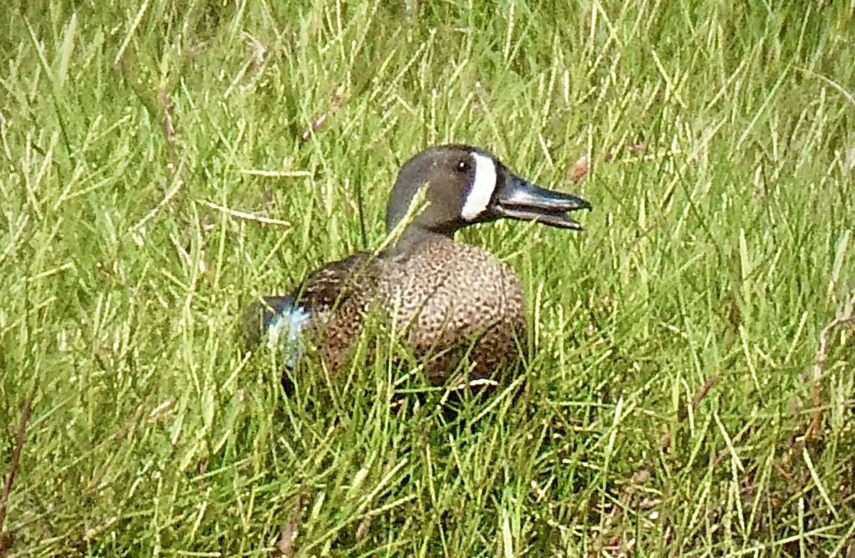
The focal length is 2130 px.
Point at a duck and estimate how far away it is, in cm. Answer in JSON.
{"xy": [424, 275], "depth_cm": 87.1}
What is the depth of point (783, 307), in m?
0.909
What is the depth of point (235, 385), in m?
0.797
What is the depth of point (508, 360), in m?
0.863
